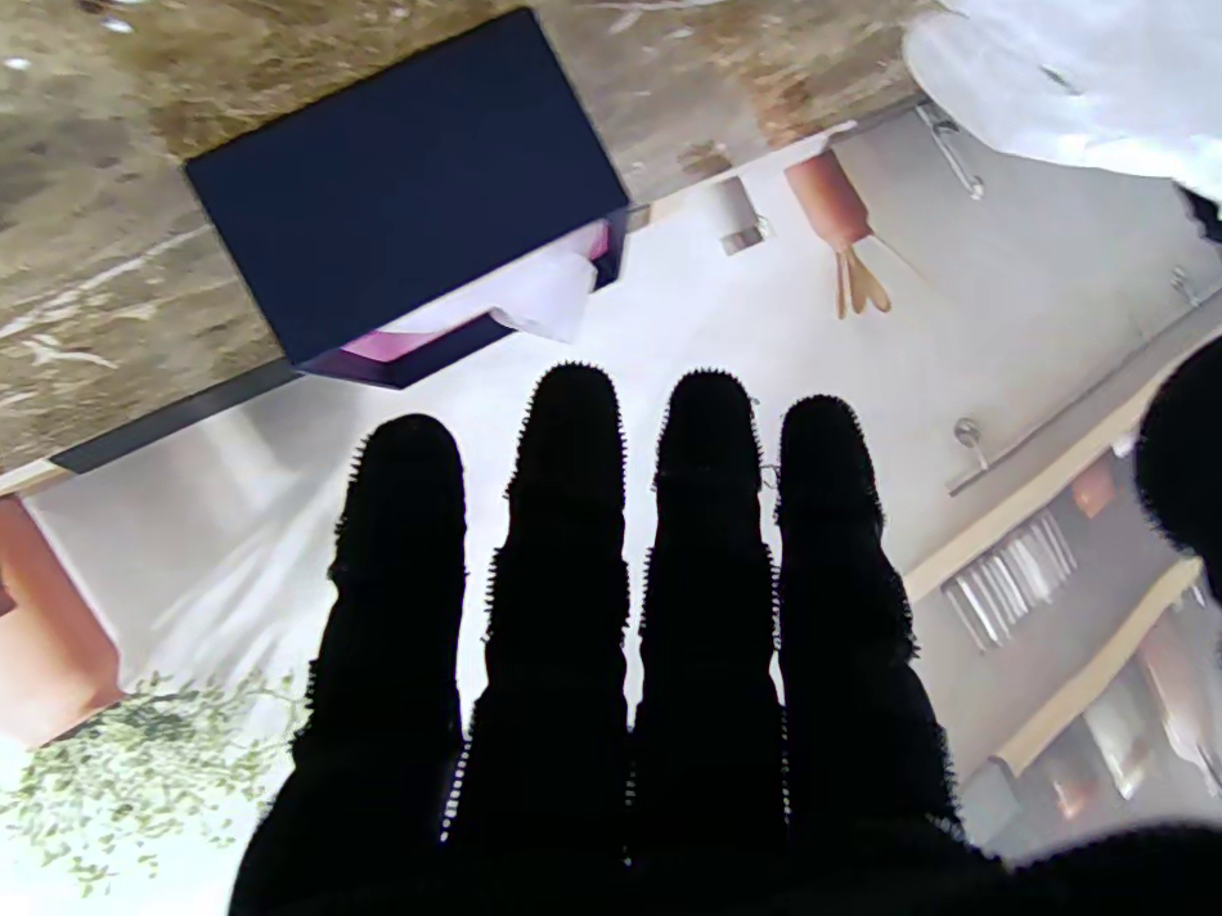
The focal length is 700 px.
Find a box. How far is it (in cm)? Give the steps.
Location: (434, 171)
Endpoints: (252, 295), (591, 126)
Apparent size = √((591 − 252)² + (295 − 126)²) = 379 px
Physical size ≈ 12.4 cm
Distance = focal length × physical size ÷ apparent size = 700 × 12.4 ÷ 379 = 22.9 cm
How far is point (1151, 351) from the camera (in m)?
0.859
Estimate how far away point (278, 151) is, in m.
0.226
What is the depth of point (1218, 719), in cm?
84.6
